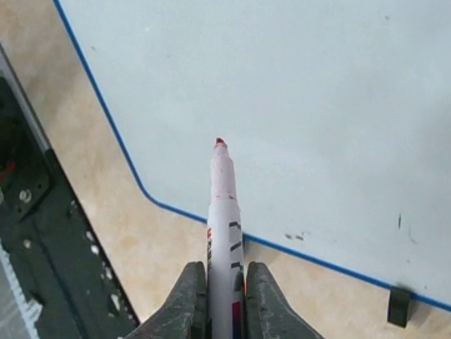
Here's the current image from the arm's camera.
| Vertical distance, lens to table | 38.3 cm |
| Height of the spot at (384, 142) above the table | 11.8 cm |
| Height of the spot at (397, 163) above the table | 10.8 cm |
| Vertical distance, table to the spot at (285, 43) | 15.6 cm |
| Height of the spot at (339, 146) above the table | 11.0 cm |
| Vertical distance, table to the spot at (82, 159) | 0.0 cm |
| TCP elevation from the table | 25.7 cm |
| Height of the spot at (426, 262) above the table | 5.3 cm |
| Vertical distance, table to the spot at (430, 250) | 6.3 cm |
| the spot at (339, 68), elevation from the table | 14.9 cm |
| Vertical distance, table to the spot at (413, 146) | 11.9 cm |
